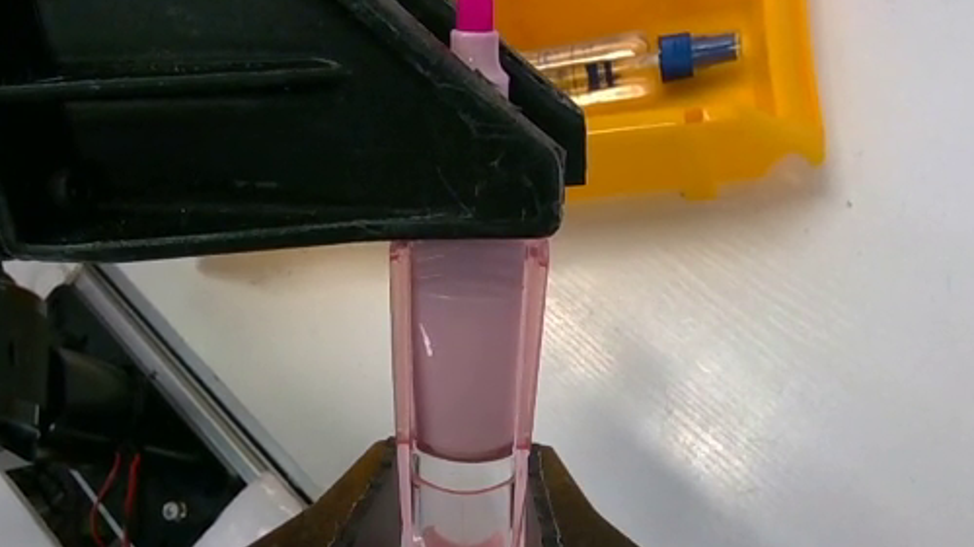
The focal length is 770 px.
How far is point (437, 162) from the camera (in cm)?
10.9
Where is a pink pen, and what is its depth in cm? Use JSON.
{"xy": [468, 298], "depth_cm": 12.4}
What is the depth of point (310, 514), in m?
0.10
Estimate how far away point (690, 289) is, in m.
0.37
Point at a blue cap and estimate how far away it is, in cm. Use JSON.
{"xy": [684, 51], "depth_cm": 37.5}
